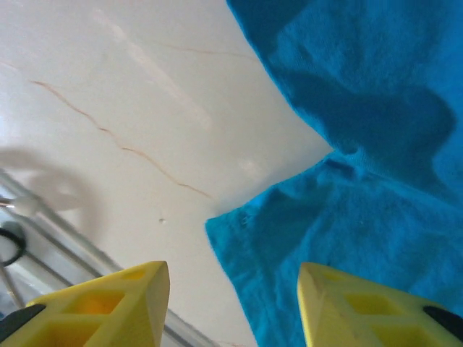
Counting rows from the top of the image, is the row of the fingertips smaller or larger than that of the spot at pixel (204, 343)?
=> Smaller
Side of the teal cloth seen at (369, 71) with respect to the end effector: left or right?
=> Right
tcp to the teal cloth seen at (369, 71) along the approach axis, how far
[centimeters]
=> Roughly 3.2 cm
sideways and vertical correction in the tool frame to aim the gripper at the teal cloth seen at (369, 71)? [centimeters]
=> 4.5 cm right, 6.0 cm up
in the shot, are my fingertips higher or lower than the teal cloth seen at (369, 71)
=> Lower
